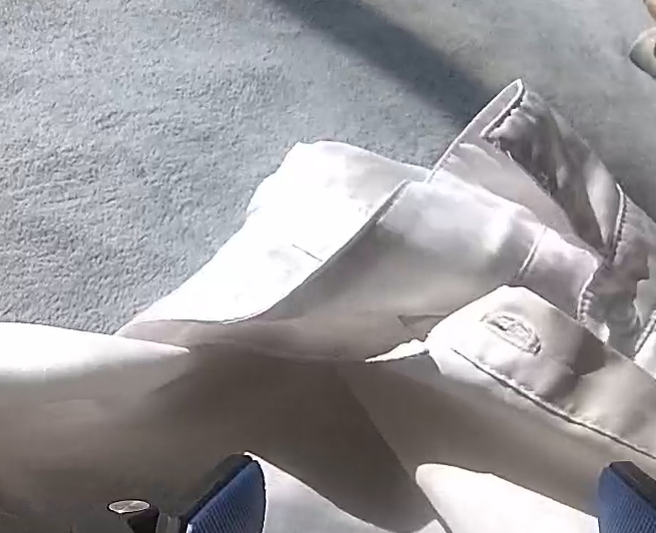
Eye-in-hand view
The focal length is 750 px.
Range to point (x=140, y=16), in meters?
0.364

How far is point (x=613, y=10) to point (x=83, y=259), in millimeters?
555

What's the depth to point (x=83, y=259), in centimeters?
24.2

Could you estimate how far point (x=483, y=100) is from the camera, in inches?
15.8

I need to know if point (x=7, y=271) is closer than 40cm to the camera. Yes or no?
Yes.

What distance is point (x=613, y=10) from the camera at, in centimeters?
61.8

